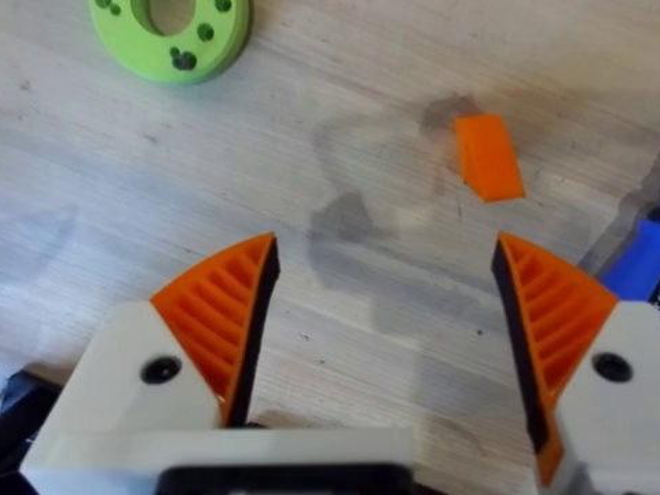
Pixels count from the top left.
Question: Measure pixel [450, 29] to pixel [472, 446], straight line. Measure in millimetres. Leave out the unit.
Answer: 284

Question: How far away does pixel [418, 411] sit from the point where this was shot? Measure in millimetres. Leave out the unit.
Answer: 357

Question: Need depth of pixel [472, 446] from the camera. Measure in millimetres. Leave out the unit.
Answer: 357

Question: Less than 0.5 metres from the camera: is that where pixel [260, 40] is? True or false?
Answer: true

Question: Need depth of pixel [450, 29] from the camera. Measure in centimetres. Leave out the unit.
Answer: 30.2

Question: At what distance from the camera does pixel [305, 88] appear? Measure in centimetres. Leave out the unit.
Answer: 32.1

